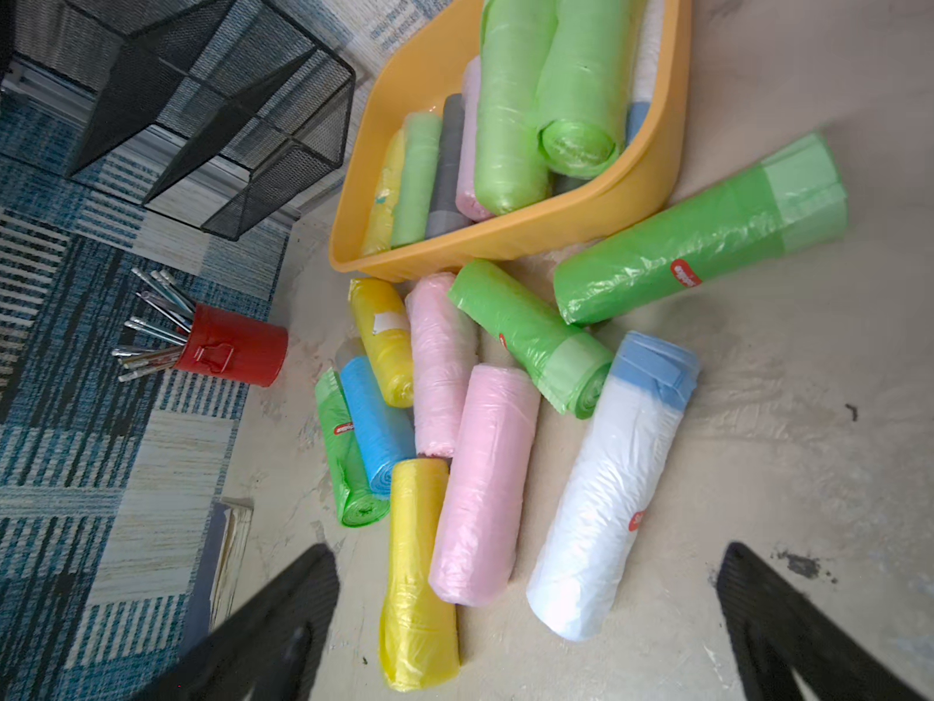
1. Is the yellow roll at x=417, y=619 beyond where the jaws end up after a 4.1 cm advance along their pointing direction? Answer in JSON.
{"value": true}
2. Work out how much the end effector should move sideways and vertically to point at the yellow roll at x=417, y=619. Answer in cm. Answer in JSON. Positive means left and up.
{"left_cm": 7.2, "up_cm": -17.8}
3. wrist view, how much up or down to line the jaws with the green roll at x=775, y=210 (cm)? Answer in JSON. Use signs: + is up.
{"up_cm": 5.9}
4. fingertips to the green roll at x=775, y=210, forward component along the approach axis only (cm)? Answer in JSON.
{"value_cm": 13.2}
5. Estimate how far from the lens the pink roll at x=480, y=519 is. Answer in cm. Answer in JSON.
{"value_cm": 24.4}
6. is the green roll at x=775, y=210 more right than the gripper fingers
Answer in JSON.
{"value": true}
